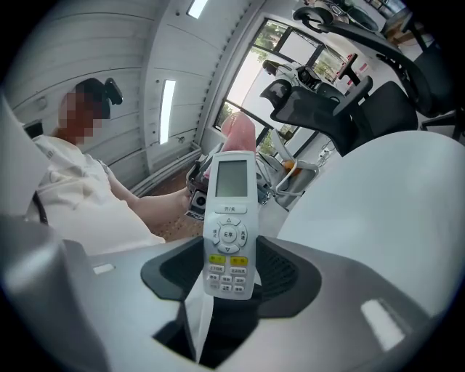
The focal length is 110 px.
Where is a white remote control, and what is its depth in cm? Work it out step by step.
Pixel: (231, 211)
Opposite edges: (204, 224), (257, 225)
Apparent size = sqrt((257 - 204)^2 + (225 - 224)^2) = 53 px
Real size ≈ 4.8 cm
Distance from the camera = focal length * real size / apparent size = 110 * 4.8 / 53 = 10.0 cm
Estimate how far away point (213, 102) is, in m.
2.38
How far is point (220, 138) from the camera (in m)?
3.00
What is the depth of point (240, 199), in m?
0.10
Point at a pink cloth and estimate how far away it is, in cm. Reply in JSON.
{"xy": [237, 128], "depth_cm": 14.1}
